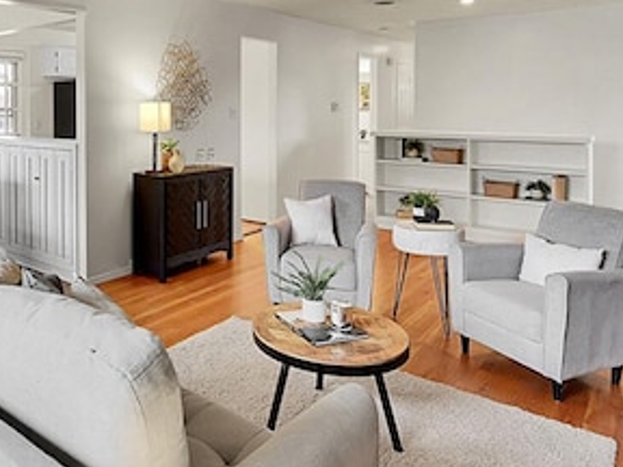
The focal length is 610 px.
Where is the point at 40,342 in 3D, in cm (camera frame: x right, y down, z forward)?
(-54, 22, 118)

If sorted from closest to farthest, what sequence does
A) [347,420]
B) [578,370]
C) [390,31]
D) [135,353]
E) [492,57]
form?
[135,353]
[347,420]
[578,370]
[492,57]
[390,31]

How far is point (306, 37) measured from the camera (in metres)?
6.83

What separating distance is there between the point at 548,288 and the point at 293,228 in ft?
5.29

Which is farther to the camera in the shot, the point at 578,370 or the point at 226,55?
the point at 226,55

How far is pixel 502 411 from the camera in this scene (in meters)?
3.13

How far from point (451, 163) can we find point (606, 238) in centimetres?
311

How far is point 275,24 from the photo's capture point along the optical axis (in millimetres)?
6237

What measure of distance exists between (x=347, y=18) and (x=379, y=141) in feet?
4.62

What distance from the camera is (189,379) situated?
10.3 ft

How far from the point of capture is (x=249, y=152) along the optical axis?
274 inches

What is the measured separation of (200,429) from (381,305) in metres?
2.82

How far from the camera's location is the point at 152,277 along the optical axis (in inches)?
189

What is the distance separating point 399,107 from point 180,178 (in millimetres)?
5674

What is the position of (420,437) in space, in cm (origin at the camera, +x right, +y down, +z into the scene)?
(40, 79, 284)

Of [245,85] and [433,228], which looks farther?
[245,85]

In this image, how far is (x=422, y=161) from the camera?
21.9 feet

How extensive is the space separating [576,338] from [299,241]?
1669mm

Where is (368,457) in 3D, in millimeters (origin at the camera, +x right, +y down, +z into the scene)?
(116, 532, 1702)

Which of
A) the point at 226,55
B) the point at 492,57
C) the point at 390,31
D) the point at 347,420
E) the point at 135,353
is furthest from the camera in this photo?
the point at 390,31

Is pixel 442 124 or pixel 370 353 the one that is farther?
pixel 442 124

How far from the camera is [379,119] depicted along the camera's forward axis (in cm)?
918

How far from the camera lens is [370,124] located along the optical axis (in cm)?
903
